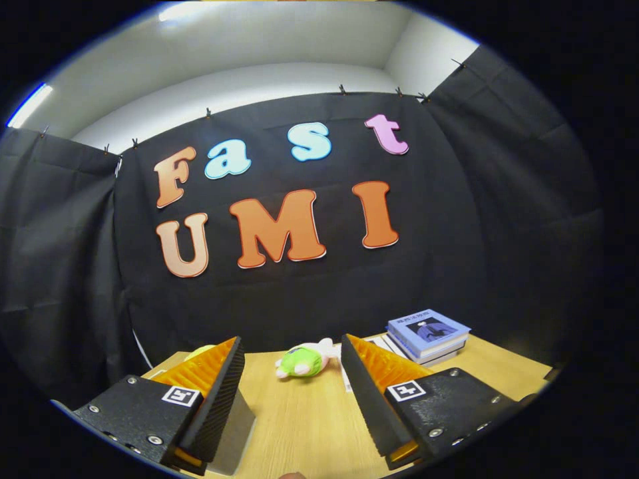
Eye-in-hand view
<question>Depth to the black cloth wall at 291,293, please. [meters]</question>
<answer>0.810 m</answer>
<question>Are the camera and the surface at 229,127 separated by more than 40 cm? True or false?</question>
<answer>true</answer>
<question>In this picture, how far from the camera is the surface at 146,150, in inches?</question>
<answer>35.4 in</answer>
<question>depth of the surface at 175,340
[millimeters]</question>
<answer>763 mm</answer>
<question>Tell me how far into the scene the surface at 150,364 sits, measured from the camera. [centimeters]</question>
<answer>66.8 cm</answer>
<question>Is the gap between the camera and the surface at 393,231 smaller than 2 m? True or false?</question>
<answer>true</answer>
